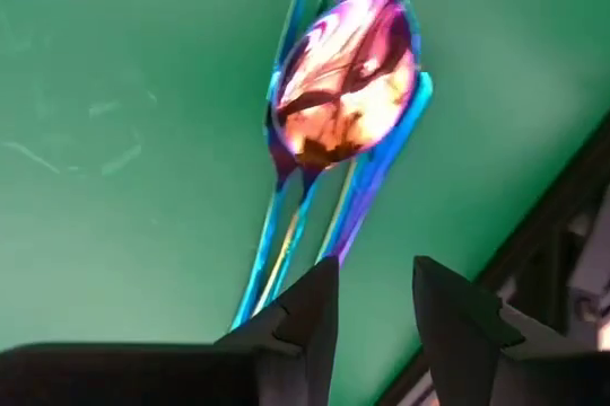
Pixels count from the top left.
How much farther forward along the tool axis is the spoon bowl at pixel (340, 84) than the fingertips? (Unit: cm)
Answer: 3.0 cm.
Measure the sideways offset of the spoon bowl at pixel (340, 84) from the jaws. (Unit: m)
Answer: Left by 0.011 m.
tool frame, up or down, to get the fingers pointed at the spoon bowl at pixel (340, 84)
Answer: Up.
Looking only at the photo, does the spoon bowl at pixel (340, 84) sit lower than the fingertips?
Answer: No.
